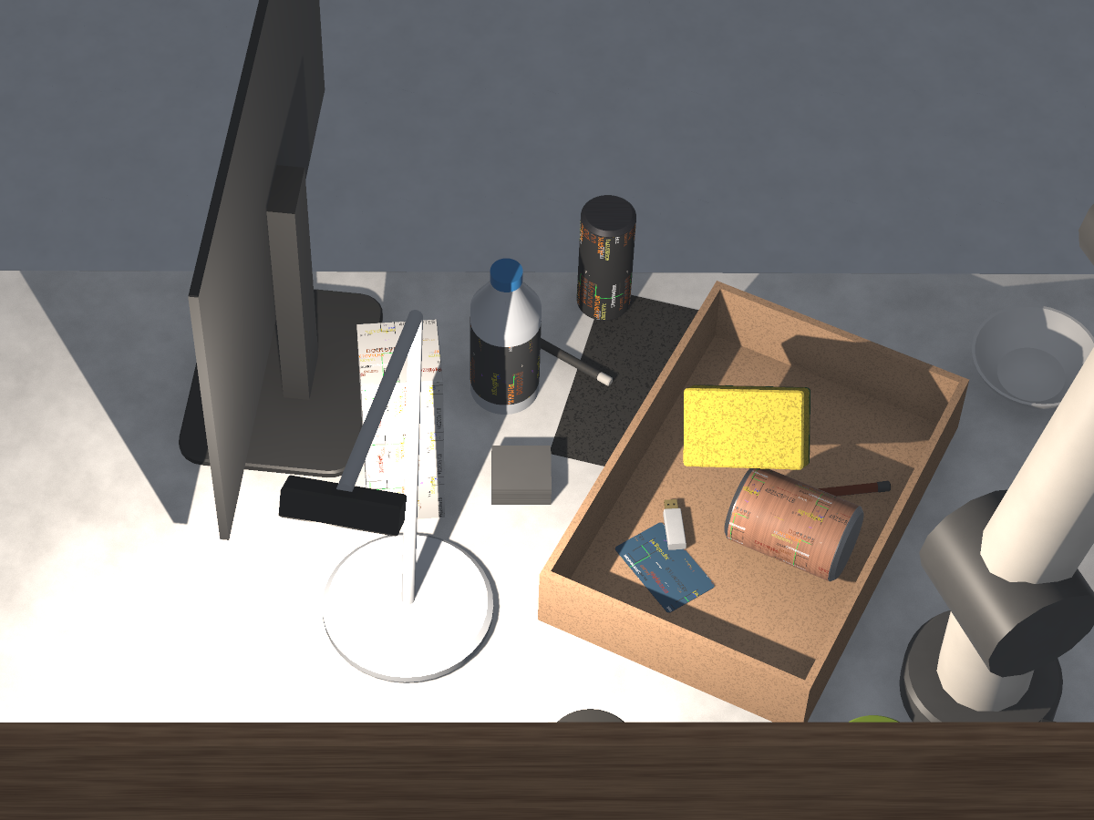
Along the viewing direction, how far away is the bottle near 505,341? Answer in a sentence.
The camera is separated from the bottle near 505,341 by 2.51 metres.
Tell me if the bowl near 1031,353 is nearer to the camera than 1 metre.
no
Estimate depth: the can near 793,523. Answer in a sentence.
The camera sees the can near 793,523 at a depth of 2.45 metres.
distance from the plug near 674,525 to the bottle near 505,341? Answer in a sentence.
Going straight from the plug near 674,525 to the bottle near 505,341 covers 0.23 metres.
